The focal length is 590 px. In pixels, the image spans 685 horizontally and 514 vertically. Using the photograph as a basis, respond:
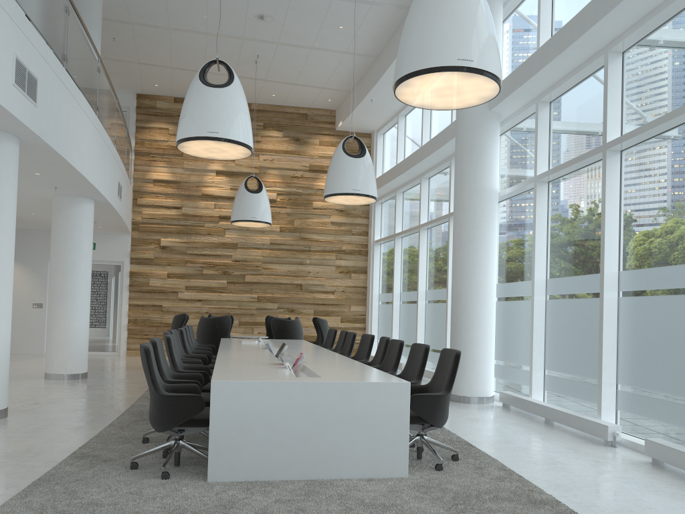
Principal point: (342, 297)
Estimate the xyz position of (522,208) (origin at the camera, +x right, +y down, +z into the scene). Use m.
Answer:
(2.66, -1.32, 8.76)

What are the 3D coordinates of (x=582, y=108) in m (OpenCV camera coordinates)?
(2.95, -2.33, 7.29)

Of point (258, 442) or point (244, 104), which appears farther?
point (244, 104)

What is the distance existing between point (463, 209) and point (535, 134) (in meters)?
1.42

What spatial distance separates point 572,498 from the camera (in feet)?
13.7

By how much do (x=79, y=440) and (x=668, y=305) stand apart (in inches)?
224

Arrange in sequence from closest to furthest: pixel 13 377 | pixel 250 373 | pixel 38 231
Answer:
pixel 250 373, pixel 13 377, pixel 38 231

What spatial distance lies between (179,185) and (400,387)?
12.2 m

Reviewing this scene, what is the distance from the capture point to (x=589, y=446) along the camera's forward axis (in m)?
5.91

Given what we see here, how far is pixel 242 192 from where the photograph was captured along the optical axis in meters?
12.4

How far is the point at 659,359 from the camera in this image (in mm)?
5745

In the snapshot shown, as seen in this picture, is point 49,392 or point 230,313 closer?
point 49,392

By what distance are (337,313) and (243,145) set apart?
9501 mm

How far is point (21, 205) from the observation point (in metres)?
11.2

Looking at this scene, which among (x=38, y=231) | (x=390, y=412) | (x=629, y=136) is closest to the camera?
(x=390, y=412)

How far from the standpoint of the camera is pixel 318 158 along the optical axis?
15820 mm

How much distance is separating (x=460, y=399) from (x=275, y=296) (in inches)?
311

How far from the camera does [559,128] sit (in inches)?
308

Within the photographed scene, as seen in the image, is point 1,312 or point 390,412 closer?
point 390,412

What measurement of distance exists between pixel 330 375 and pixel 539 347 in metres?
4.14

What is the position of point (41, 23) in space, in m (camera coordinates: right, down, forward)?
(-3.36, -3.07, 6.64)

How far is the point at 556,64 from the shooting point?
707cm

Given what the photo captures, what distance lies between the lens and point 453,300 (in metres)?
8.88
